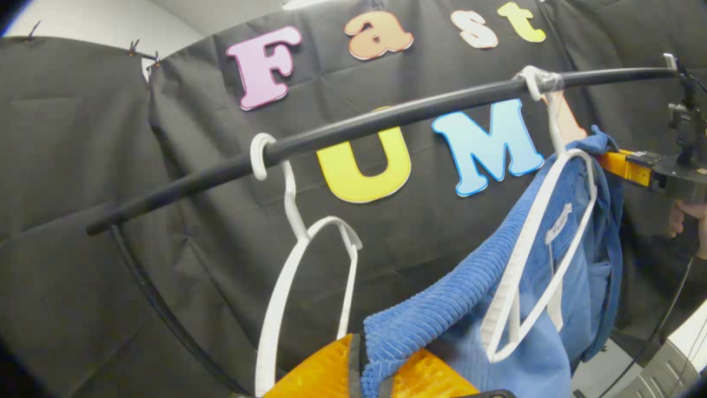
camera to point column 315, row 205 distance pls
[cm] about 88.7 cm
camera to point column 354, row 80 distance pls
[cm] about 89.6 cm
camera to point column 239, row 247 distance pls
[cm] about 84.0 cm
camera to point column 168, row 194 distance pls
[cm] about 22.7 cm
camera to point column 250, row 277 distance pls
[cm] about 83.4 cm
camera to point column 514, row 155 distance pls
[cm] about 85.2 cm
